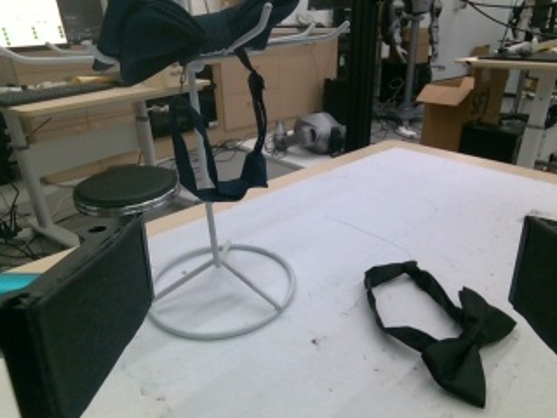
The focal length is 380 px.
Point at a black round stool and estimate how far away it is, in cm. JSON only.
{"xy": [131, 188], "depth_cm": 114.1}
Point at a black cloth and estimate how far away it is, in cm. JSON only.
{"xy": [453, 361], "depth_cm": 25.0}
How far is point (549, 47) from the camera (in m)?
2.184
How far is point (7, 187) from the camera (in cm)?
229.8
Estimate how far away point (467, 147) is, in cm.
217.8
